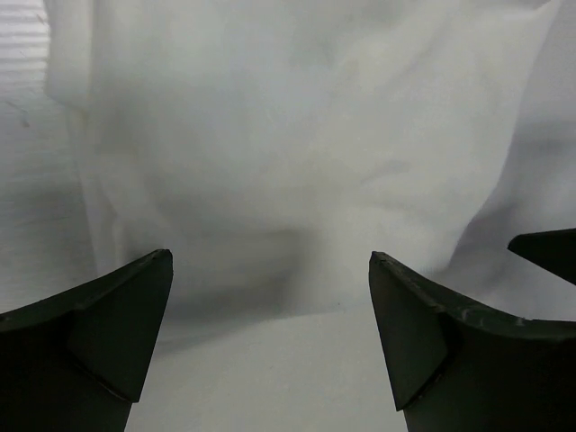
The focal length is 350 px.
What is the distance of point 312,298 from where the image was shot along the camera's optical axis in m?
0.235

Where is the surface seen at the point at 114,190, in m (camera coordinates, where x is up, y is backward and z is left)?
(0.013, -0.161, 0.076)

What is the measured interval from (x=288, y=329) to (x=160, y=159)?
0.137 metres

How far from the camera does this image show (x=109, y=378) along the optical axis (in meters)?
0.098

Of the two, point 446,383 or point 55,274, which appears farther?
point 55,274

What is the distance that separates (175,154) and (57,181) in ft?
0.167

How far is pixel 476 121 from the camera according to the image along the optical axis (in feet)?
0.800

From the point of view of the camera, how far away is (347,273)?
9.46 inches

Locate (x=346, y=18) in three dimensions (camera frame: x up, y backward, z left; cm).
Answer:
(10.2, -17.8, -3.3)

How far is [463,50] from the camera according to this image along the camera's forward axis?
0.713 feet

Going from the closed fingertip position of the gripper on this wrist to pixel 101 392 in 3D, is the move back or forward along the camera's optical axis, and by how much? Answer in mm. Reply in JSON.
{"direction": "back", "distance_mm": 55}

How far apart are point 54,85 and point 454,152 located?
236mm

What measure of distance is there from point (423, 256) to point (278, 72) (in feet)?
0.575

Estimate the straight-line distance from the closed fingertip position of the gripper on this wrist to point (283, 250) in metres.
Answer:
0.063

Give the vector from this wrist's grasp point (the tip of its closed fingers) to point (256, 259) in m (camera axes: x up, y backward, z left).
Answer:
(-0.007, -0.056, 0.009)

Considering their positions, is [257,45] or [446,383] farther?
[257,45]

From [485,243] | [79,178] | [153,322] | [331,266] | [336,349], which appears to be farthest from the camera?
[485,243]

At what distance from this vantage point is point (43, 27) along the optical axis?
0.131m

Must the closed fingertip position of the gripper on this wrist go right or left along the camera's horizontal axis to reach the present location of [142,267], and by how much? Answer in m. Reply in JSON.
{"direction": "left", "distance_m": 0.042}

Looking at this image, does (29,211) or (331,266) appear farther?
(331,266)

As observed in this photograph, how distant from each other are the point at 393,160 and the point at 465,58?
0.079 metres

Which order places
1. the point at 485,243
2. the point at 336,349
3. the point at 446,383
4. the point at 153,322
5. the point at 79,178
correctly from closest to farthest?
the point at 446,383 → the point at 153,322 → the point at 79,178 → the point at 336,349 → the point at 485,243

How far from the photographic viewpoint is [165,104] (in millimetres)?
157

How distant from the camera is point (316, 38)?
0.574 feet

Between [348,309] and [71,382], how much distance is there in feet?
0.652

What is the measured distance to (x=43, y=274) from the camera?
0.524 feet

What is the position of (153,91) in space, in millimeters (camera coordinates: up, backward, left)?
(56, -154, 56)
